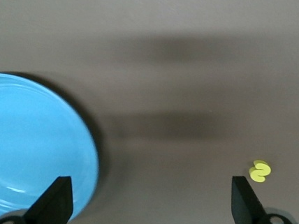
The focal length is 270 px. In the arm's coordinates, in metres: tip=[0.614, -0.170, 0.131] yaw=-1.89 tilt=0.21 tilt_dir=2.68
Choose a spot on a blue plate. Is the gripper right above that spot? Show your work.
Blue plate: pixel (13, 146)
Going straight down, the gripper lands at: (164, 99)
Offset right in the picture ≈ -0.177 m
Offset up in the picture ≈ -0.055 m
Picture right, in the arm's axes = (cos(yaw), sin(yaw)) = (cos(-1.89), sin(-1.89)) = (-0.314, -0.949)
Picture up, in the arm's axes = (-sin(yaw), cos(yaw)) = (0.949, -0.314)
Move = offset right · picture right + offset up · picture up = -0.177 · (-0.314, -0.949) + (-0.055) · (0.949, -0.314) = (0.003, 0.185) m
Goal = tip + move = (0.614, -0.170) + (0.003, 0.185) = (0.617, 0.015) m
Length of the move = √(0.003² + 0.185²) = 0.185 m
Lined up (within 0.02 m)? 0.185 ≥ 0.02, so no
